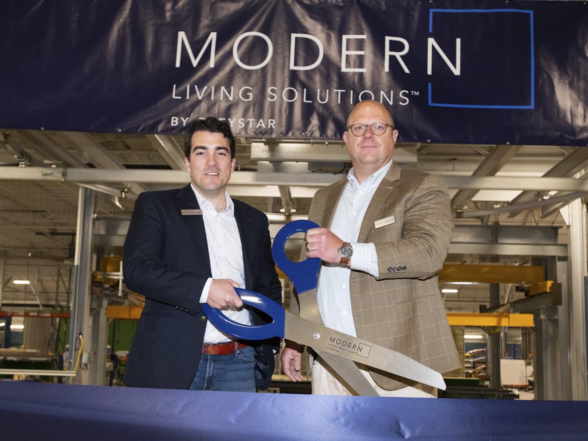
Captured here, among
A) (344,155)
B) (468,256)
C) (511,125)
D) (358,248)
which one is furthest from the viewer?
(468,256)

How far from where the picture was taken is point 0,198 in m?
13.9

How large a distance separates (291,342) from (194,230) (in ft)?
1.75

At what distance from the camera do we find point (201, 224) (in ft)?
6.57

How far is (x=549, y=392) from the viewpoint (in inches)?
269

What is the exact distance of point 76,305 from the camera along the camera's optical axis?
18.7ft

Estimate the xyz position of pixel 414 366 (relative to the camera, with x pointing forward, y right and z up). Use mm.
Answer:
(1592, 295, -358)

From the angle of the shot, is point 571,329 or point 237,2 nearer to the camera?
point 237,2

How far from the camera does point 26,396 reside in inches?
47.2

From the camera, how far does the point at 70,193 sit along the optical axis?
43.2 ft

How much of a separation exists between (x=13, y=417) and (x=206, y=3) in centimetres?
260

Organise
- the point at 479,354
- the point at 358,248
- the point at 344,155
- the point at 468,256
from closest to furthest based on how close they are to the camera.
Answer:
the point at 358,248 → the point at 344,155 → the point at 468,256 → the point at 479,354

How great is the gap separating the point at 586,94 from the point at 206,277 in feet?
7.89

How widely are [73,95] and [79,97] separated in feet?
0.09

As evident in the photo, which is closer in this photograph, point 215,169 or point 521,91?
point 215,169

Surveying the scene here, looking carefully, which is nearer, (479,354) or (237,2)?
(237,2)

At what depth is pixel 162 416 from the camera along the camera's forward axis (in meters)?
1.17

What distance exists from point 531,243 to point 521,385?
11135mm

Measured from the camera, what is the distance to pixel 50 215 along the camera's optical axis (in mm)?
15156

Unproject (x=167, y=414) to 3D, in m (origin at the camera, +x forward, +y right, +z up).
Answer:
(1.17, -0.23, -0.35)

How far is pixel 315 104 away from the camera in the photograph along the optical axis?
3.29 meters

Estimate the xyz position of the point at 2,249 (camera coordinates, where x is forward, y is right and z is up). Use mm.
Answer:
(20054, -9049, -908)

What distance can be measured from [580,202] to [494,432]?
5650mm
